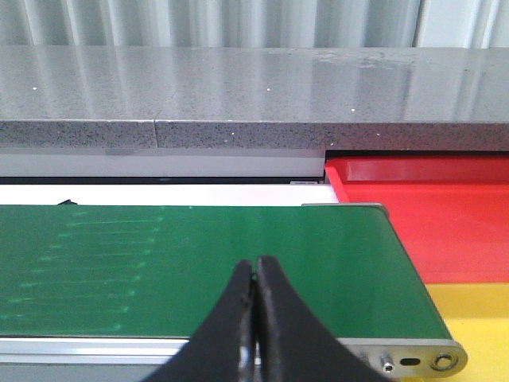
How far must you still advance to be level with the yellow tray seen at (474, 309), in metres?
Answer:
0.18 metres
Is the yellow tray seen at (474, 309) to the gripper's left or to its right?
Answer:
right
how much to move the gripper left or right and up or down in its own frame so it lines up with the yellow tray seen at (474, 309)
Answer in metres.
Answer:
right by 0.18 metres; down by 0.15 metres
